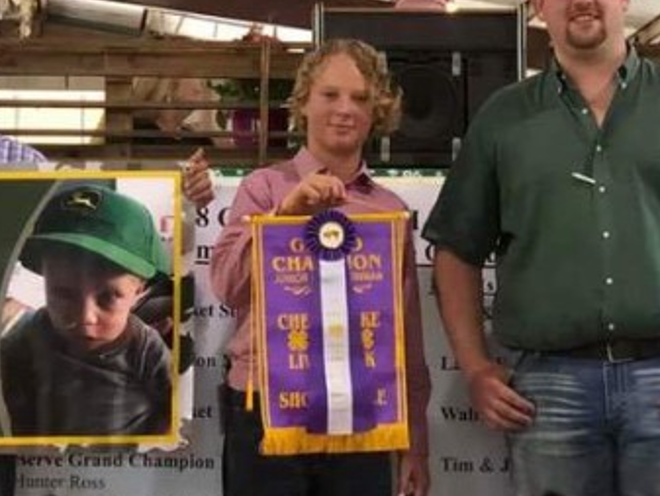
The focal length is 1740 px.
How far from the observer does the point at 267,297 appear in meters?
3.94

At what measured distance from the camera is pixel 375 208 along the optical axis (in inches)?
158

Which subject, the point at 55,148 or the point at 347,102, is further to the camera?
the point at 55,148

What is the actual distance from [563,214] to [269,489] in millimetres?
894

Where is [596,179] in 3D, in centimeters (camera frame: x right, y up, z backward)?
(58, 15, -379)

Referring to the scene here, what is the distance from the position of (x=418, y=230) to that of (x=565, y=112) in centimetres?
67

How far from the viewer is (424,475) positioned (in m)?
4.11

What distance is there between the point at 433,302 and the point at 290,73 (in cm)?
181

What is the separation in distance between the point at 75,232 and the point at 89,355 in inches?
11.6

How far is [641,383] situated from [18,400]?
1.45 m

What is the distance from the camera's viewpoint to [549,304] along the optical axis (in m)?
3.78

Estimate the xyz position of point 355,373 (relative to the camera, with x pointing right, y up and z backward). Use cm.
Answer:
(6, -28, -393)

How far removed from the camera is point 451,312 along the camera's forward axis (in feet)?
13.1

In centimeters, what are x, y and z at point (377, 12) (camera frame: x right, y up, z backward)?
(13, 66, -499)

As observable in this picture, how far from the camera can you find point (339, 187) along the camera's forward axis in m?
3.87

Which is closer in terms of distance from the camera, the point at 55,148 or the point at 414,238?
the point at 414,238

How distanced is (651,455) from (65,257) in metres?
1.44

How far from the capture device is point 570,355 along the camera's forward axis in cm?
381

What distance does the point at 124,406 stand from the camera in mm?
4139

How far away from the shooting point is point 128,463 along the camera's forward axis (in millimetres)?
4374

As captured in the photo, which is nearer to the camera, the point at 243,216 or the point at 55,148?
the point at 243,216
